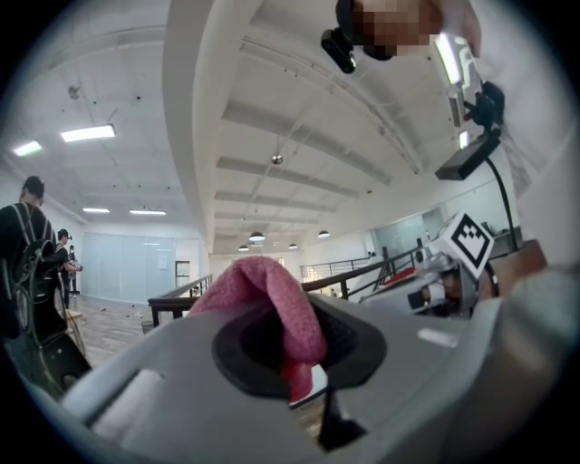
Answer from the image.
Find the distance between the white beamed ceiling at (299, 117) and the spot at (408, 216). 489.7 cm
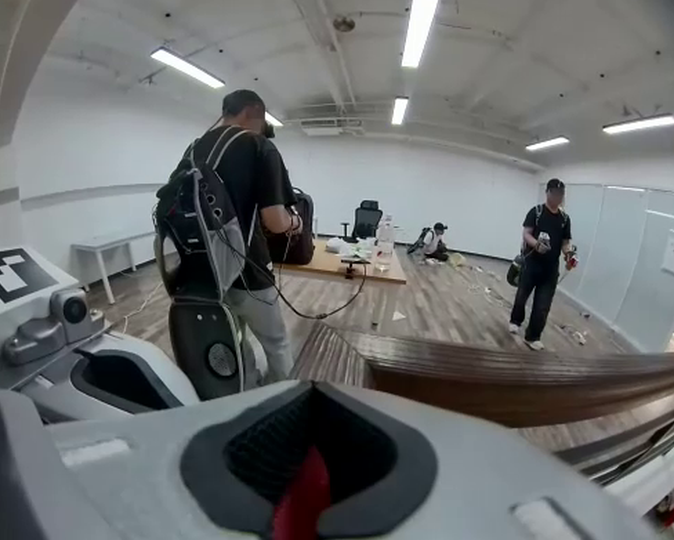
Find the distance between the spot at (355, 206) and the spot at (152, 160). 426.4 cm
